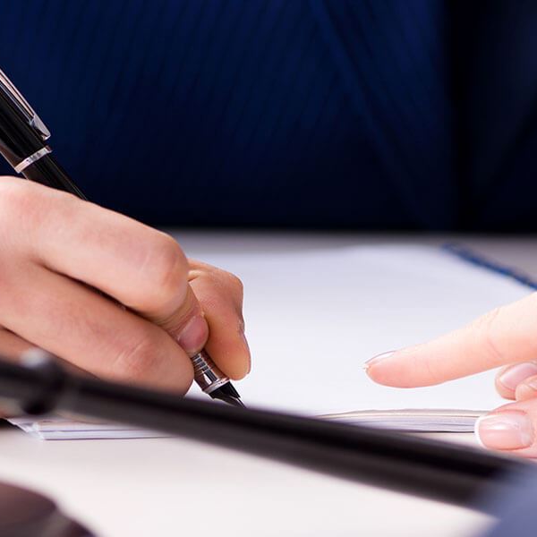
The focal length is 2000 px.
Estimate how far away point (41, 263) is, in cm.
56.7
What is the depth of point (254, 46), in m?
0.993
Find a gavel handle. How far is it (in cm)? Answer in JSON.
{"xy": [225, 427], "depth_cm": 40.9}
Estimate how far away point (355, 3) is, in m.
0.964
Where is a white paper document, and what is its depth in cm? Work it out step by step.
Pixel: (344, 334)
Opposite edges: (12, 422), (530, 289)
Size in the image = √((530 − 12)² + (422 − 289)²) = 535 px
Actual size ≈ 20.0 cm
Depth = focal length × actual size / size in the image = 2000 × 20.0 / 535 = 74.8 cm
